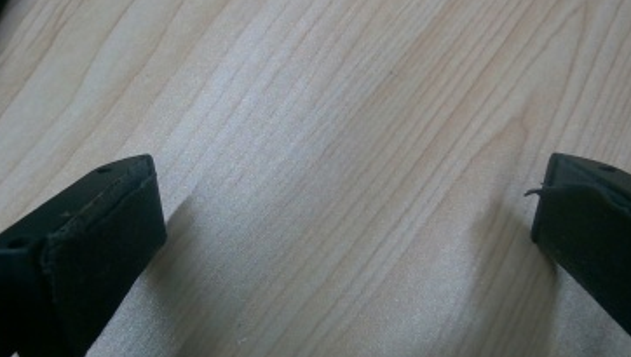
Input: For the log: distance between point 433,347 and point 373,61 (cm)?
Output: roughly 8.3 cm
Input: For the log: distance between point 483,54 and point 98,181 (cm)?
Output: roughly 11.4 cm
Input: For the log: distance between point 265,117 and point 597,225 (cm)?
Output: roughly 8.3 cm
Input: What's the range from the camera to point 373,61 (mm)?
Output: The depth is 118 mm.
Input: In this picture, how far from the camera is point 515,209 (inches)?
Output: Maybe 3.9 in.
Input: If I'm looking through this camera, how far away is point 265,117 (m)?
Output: Roughly 0.110 m from the viewpoint.
